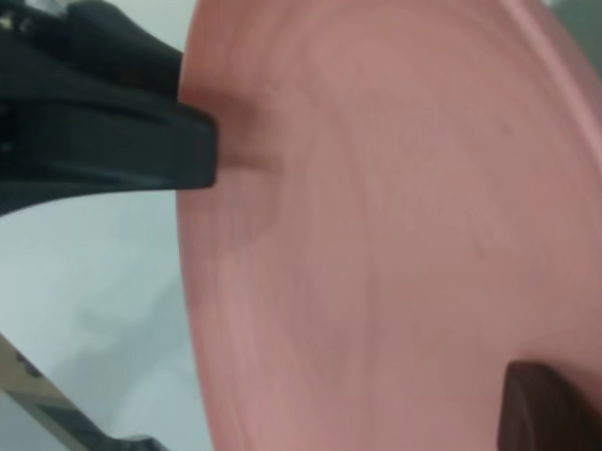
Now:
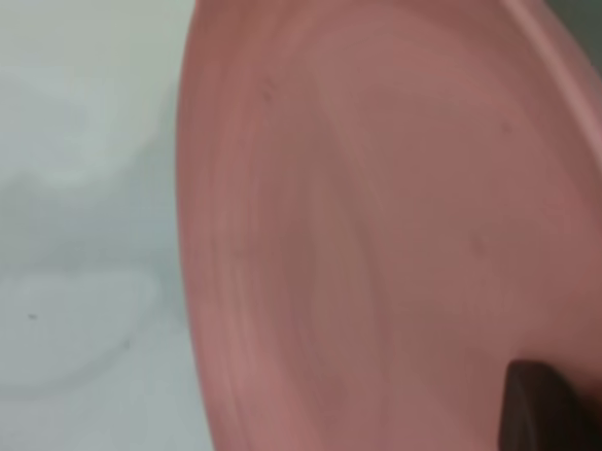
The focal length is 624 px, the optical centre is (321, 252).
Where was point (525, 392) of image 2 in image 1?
on the gripper
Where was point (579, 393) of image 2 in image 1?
on the gripper
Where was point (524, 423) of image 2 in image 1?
on the gripper
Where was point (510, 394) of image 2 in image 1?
on the gripper
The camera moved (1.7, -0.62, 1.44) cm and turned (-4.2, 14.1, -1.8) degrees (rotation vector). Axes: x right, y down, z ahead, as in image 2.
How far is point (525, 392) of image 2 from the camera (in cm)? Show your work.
Match in image 1: it moves with the camera, so can't triangulate
Depth by eye ≈ 11.2 cm
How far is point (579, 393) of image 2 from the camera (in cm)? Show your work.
Match in image 1: it moves with the camera, so can't triangulate
Depth by eye ≈ 11.6 cm
